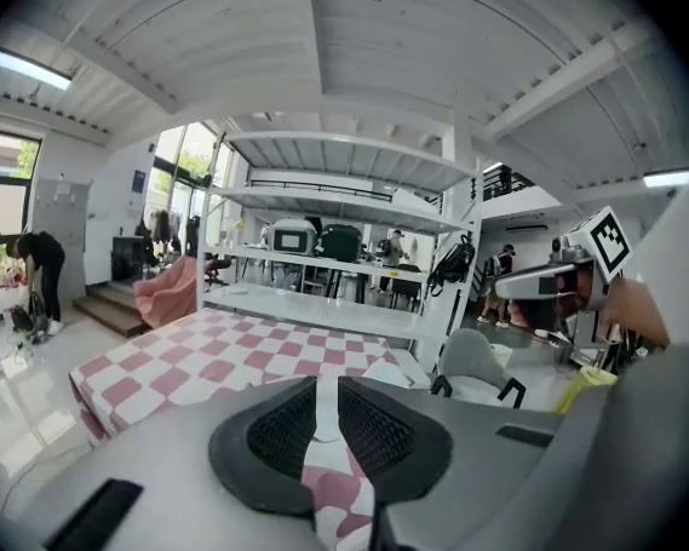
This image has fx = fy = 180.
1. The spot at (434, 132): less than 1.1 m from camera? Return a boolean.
false
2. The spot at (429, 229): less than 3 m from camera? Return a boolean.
true
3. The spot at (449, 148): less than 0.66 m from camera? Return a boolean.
false
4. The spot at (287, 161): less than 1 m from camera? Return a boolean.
false
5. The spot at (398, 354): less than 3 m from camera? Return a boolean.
true
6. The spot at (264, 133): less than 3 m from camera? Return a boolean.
true
